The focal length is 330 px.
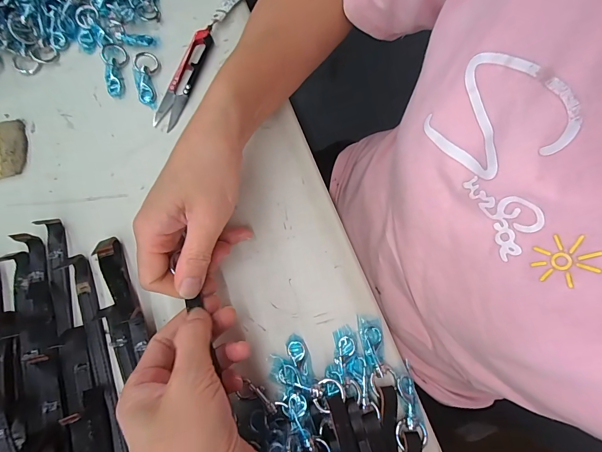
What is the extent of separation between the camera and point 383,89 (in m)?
0.441

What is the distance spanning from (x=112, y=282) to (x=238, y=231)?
105 mm

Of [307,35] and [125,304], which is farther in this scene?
[307,35]

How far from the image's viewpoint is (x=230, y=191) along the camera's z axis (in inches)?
8.72

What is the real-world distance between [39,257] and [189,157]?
0.559 feet

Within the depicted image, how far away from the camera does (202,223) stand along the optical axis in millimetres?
217

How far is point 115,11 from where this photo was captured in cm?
32.5

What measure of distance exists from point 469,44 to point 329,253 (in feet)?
0.571

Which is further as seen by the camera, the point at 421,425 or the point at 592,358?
the point at 421,425

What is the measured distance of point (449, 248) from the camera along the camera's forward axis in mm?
251

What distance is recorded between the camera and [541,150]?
185 mm

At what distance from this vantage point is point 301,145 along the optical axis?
304 millimetres

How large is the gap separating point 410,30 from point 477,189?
6.89 inches

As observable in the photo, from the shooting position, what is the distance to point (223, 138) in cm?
21.7

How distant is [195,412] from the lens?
0.541 ft

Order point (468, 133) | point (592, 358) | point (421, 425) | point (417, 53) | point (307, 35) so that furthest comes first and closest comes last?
point (417, 53) → point (307, 35) → point (421, 425) → point (468, 133) → point (592, 358)

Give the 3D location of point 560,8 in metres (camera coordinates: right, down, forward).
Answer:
(0.131, -0.110, 0.167)

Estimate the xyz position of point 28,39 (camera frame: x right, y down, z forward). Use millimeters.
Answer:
(-263, -180, 316)

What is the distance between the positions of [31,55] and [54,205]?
0.515 ft

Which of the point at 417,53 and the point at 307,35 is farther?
the point at 417,53

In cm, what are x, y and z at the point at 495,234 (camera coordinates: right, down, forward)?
(13.0, 0.6, 22.2)

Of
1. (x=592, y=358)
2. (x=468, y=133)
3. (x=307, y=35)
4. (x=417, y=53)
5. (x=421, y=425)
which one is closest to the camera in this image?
(x=592, y=358)

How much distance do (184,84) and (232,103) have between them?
0.117 m
